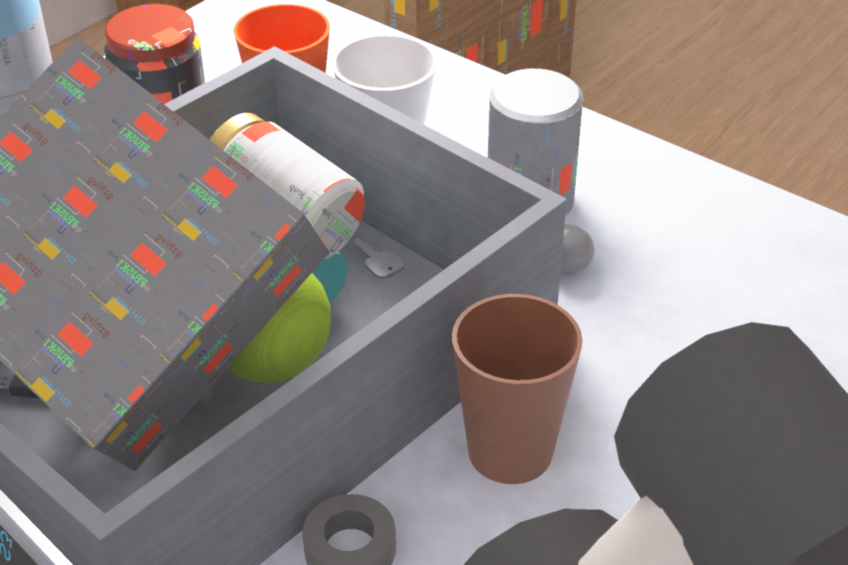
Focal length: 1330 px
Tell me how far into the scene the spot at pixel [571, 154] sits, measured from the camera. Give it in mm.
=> 1056 mm
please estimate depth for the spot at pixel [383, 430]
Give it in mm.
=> 879 mm
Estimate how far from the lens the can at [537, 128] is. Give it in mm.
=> 1023 mm
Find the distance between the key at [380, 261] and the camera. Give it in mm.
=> 1050 mm
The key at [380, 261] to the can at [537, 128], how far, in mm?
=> 162 mm
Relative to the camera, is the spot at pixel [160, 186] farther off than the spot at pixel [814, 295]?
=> no
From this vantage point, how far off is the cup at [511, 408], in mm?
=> 824 mm
